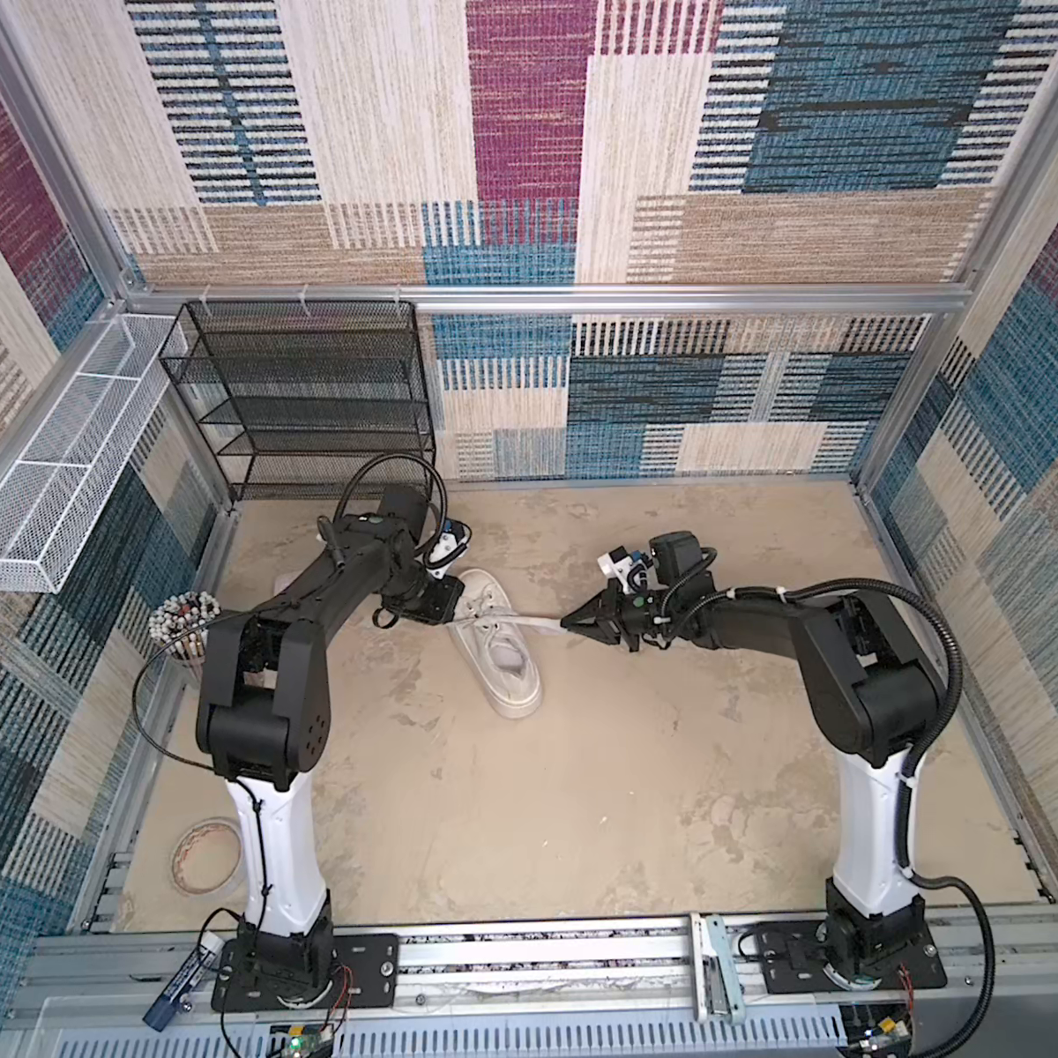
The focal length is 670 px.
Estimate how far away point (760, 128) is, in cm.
80.3
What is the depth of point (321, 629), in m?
0.552
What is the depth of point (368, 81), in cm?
75.8
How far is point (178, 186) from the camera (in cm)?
84.4
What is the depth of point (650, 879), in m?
0.810
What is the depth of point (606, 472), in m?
1.258
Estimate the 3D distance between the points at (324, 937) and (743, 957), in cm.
45.6
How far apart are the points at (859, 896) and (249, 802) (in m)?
0.574
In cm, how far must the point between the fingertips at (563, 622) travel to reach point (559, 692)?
10.2
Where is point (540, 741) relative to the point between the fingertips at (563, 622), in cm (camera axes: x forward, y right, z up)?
-4.1, -3.6, -16.2
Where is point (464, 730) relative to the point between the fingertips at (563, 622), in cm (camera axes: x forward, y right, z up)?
-3.1, -14.2, -14.9
